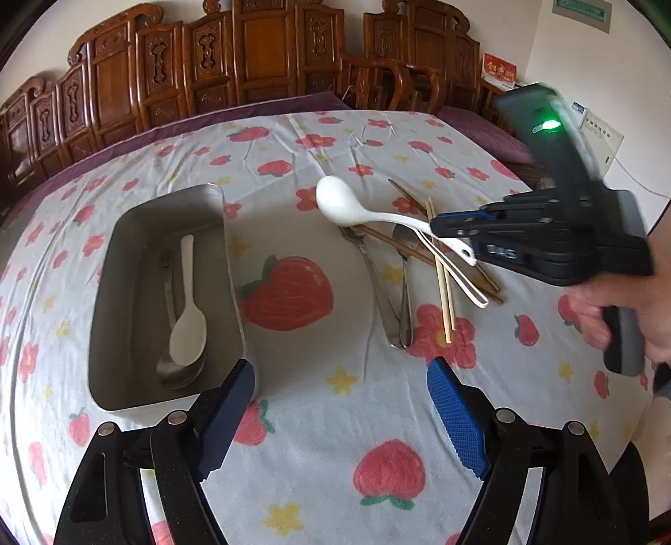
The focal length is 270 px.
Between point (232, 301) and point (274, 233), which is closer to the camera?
point (232, 301)

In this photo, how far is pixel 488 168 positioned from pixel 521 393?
0.433 meters

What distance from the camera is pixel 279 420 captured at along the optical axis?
0.535 ft

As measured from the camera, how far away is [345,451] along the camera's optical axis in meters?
0.152

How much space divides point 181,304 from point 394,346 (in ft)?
0.612

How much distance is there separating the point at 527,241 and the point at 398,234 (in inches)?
6.58

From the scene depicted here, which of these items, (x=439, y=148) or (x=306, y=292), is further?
(x=439, y=148)

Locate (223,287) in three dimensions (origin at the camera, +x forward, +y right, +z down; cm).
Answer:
(23.0, -10.1, 1.3)

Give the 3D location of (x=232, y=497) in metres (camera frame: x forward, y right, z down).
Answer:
(0.123, -0.070, 0.146)

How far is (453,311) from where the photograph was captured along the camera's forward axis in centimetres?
22.8

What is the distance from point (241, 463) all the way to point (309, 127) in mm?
536

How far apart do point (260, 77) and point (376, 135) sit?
82.8 cm

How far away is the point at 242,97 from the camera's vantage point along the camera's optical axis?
0.950m

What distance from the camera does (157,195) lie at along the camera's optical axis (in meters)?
0.326

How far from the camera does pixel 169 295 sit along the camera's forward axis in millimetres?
219

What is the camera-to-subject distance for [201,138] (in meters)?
0.455

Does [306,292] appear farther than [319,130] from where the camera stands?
No

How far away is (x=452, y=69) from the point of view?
1.063 m

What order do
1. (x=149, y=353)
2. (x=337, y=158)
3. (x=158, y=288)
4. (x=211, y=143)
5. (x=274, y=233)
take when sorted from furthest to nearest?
1. (x=211, y=143)
2. (x=337, y=158)
3. (x=274, y=233)
4. (x=158, y=288)
5. (x=149, y=353)

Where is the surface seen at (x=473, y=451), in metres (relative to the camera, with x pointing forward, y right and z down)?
(0.061, 0.042, 0.054)

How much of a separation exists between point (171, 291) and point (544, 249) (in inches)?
11.27

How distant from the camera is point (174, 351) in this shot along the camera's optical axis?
0.166m

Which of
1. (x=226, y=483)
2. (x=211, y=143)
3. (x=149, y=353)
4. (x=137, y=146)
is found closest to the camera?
(x=226, y=483)
